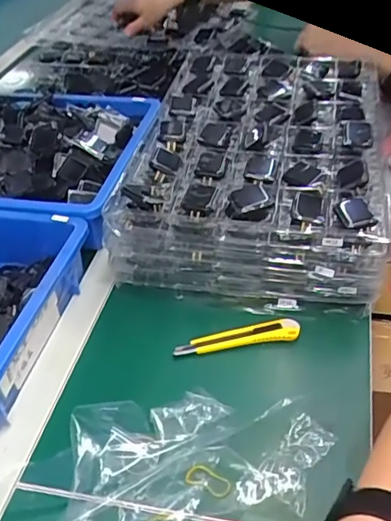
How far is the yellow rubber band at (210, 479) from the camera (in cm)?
45.4
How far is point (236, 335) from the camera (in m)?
0.553
